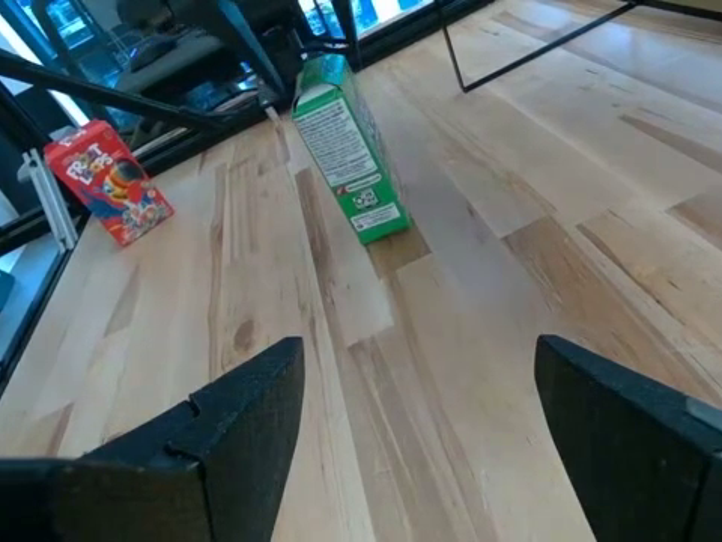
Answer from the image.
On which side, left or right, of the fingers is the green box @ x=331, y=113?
left
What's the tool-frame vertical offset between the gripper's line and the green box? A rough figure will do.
up: 40 mm
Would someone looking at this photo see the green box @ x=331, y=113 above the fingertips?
yes
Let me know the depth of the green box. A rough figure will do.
about 318 mm
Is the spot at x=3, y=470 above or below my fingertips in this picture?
below
